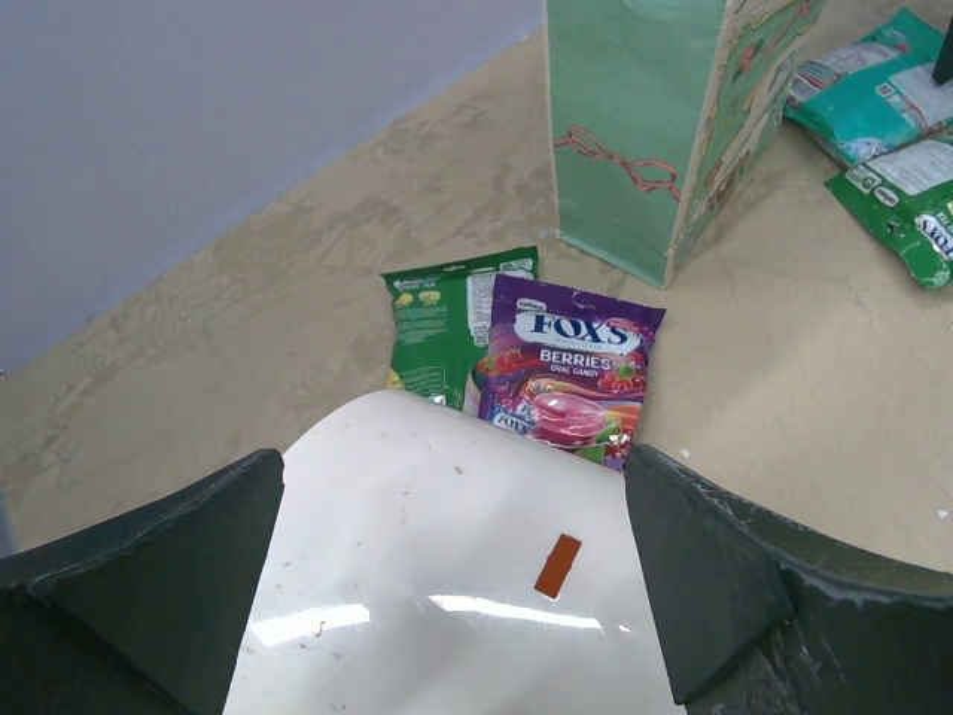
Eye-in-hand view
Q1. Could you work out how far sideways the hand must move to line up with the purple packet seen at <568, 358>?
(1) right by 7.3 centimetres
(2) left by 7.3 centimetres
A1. (1)

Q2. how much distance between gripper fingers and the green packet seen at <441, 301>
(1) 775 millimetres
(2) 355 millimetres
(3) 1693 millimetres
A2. (2)

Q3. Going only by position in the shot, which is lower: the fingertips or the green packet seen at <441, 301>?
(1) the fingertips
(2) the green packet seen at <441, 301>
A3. (1)

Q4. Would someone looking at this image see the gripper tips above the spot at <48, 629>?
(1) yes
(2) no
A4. (1)

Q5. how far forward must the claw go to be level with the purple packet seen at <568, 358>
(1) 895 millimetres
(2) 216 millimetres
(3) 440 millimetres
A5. (2)

